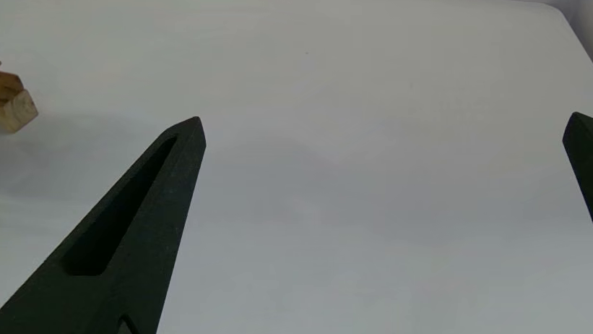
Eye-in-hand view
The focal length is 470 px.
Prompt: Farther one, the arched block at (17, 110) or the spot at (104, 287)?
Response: The arched block at (17, 110)

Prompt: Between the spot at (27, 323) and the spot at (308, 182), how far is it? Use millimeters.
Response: About 302 mm

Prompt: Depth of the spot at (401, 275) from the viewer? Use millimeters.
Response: About 306 mm

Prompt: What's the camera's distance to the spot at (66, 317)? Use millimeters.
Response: About 72 mm

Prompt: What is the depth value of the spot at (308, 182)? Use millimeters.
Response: About 369 mm

